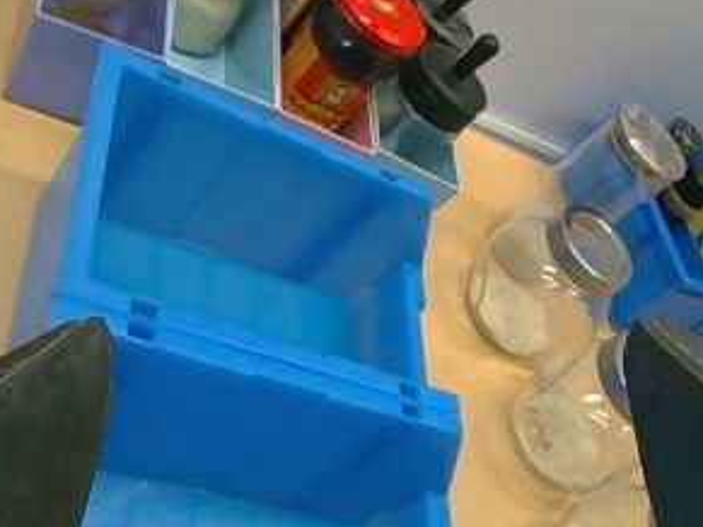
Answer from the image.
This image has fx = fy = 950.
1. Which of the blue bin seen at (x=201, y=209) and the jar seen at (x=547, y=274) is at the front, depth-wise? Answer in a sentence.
The blue bin is nearer the lens.
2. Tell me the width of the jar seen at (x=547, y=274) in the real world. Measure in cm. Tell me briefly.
roughly 9.7 cm
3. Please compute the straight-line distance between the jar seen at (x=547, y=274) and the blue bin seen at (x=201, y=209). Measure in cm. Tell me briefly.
Approximately 24.3 cm.
